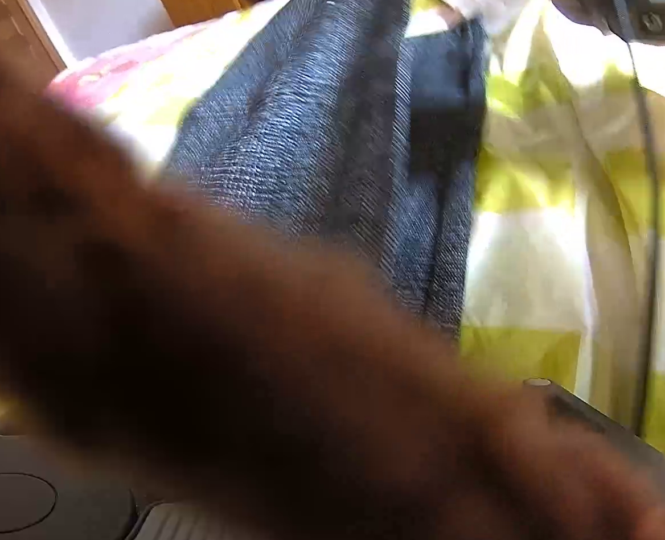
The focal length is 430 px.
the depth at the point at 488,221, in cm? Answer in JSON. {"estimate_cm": 17.5}
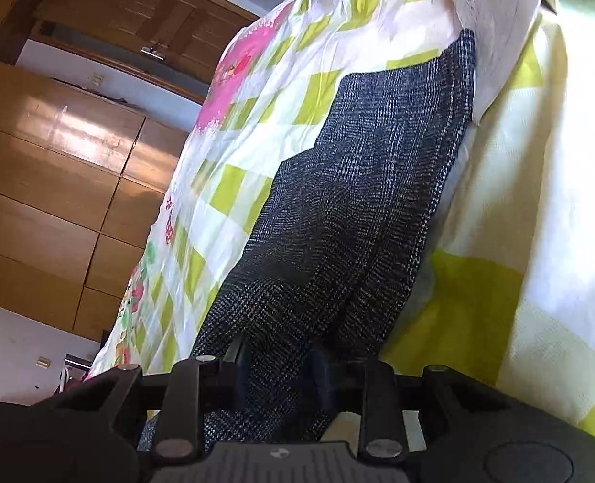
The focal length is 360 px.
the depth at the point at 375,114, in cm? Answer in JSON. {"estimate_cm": 20.7}
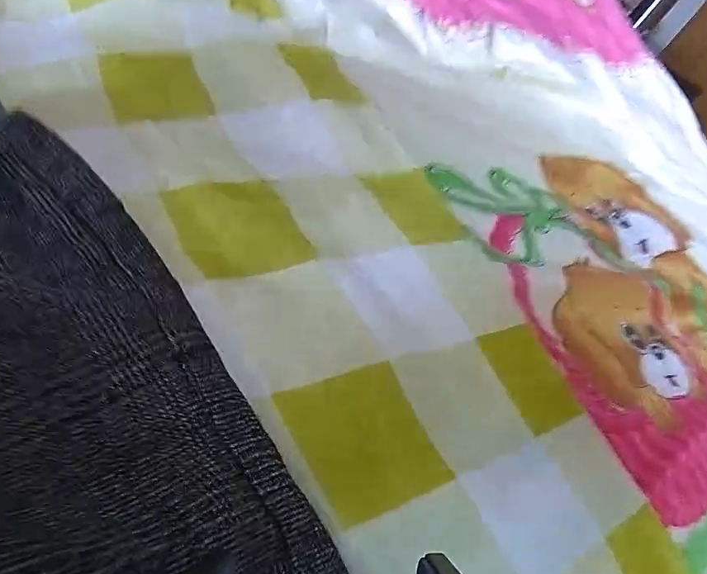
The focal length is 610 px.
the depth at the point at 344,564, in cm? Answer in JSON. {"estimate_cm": 18.1}
